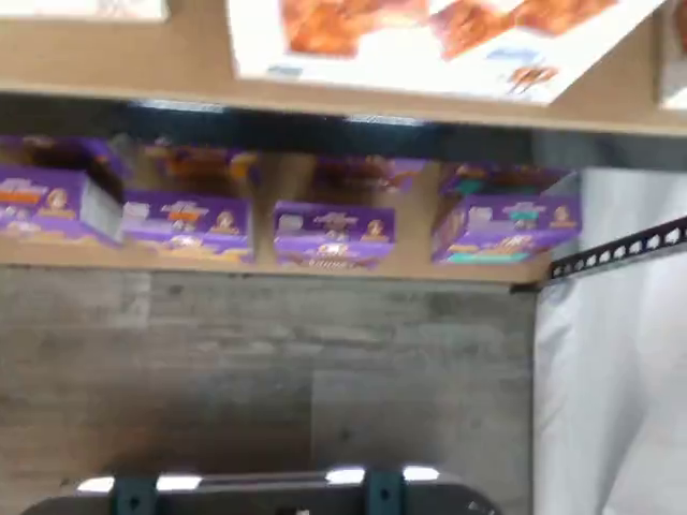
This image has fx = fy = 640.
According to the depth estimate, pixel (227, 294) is 39.0 inches from the camera.
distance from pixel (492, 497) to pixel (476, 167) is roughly 19.8 inches
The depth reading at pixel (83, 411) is 37.5 inches.
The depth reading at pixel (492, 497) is 38.9 inches.
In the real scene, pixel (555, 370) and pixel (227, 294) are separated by 19.9 inches, point to point.
